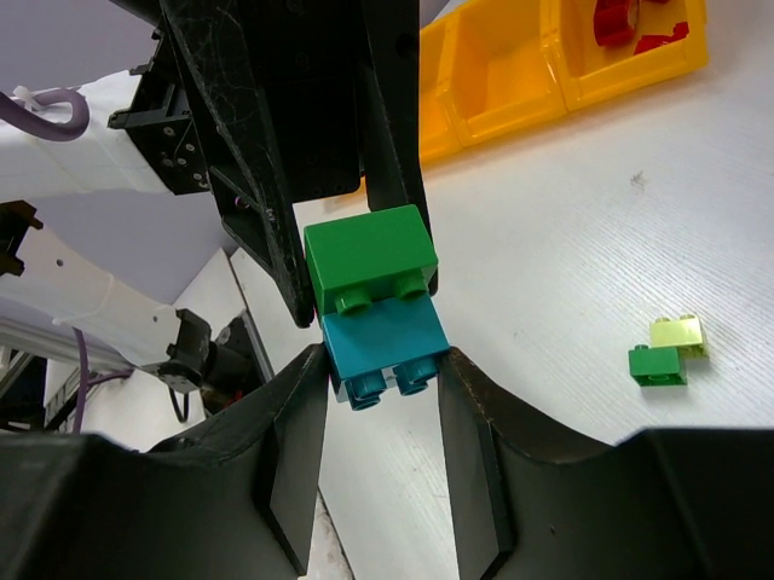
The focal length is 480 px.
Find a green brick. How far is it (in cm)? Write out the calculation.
Position in the image: (375, 256)
Opposite edges: (361, 215), (380, 298)
Apparent span = sqrt((380 - 361)^2 + (298 - 215)^2) = 85 px
True span: about 2.4 cm
Depth = focal length * true span / apparent span = 480 * 2.4 / 85 = 13.6 cm
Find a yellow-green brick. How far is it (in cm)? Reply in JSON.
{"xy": [683, 332], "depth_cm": 32.6}
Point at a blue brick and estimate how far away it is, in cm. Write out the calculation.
Position in the image: (399, 337)
Opposite edges: (335, 364), (443, 332)
Apparent span = sqrt((443 - 335)^2 + (364 - 332)^2) = 113 px
True span: about 3.1 cm
Depth = focal length * true span / apparent span = 480 * 3.1 / 113 = 13.2 cm
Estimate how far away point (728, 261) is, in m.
0.356
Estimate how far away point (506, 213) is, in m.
0.504
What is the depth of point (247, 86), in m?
0.143
